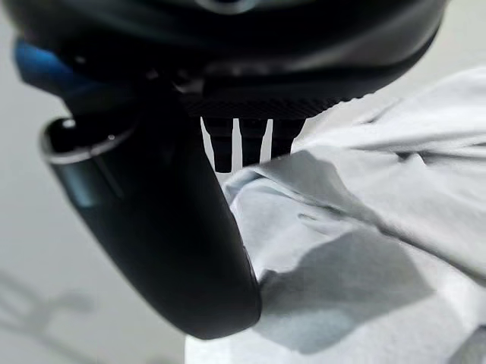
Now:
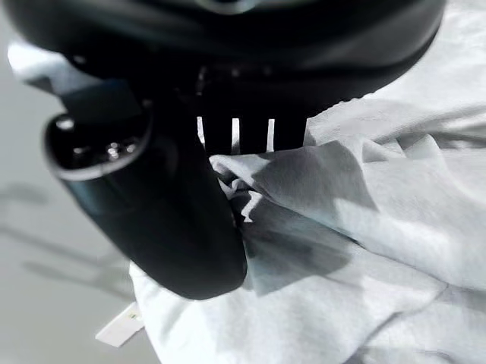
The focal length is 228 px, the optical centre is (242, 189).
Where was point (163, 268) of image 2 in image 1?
on the gripper
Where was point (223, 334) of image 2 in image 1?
out of view
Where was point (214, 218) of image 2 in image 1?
on the gripper
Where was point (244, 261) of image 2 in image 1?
on the gripper
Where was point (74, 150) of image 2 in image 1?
on the gripper
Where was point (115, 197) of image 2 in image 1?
on the gripper
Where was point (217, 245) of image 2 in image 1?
on the gripper
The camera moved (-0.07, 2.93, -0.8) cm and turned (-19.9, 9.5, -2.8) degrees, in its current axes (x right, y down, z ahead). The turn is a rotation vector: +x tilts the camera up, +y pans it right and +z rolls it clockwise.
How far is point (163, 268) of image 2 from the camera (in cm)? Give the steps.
Match in image 1: it moves with the camera, so can't triangulate
Depth ≈ 7.2 cm
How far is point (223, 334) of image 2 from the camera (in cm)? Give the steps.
Match in image 1: out of view, so can't triangulate
Depth ≈ 9.4 cm
